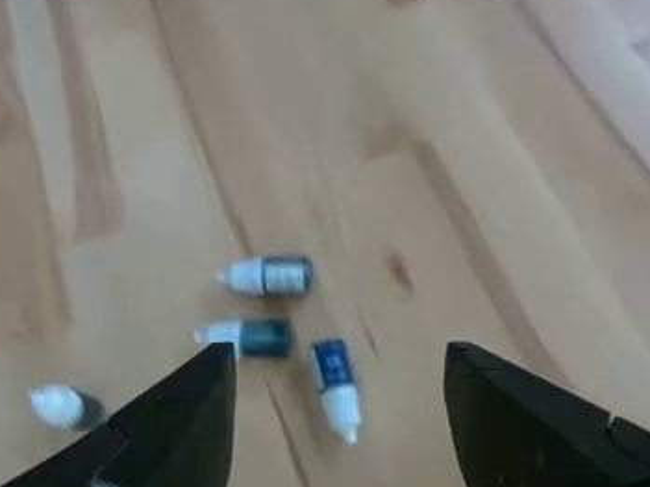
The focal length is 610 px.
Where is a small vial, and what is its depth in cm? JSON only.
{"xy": [328, 350], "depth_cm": 28.3}
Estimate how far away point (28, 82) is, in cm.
39.8
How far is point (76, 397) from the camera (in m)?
0.28
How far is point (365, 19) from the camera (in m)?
0.38
